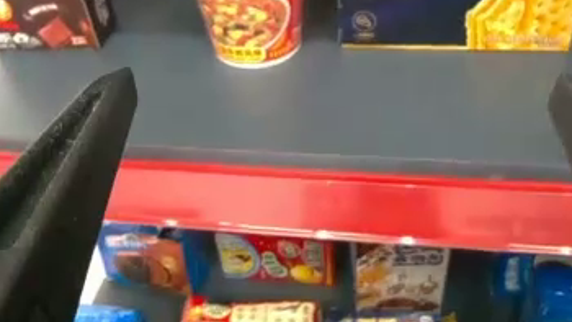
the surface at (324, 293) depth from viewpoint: 0.682m
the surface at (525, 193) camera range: 0.264m
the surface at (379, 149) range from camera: 0.279m
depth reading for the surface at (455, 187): 0.268m
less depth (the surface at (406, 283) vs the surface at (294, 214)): the surface at (294, 214)
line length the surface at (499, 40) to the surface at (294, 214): 0.186m
